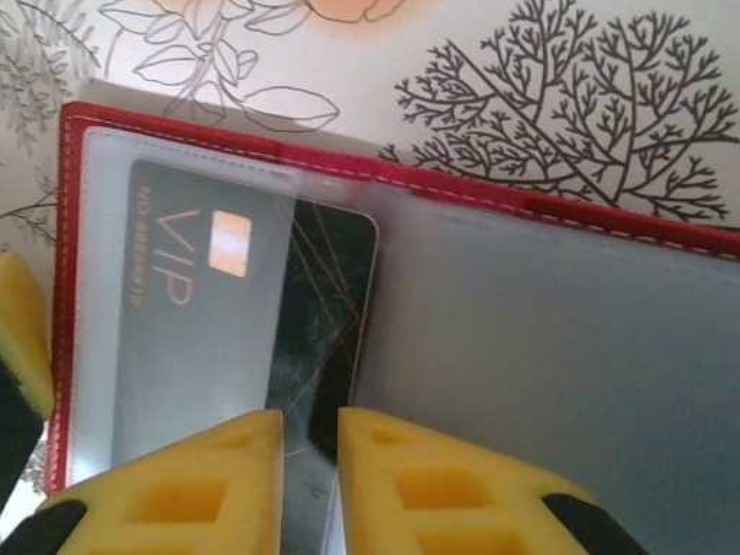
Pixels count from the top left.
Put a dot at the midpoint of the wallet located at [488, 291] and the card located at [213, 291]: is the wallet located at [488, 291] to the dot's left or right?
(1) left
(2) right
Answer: 2
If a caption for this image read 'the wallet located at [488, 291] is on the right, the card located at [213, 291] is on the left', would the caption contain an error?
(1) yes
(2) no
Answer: 2
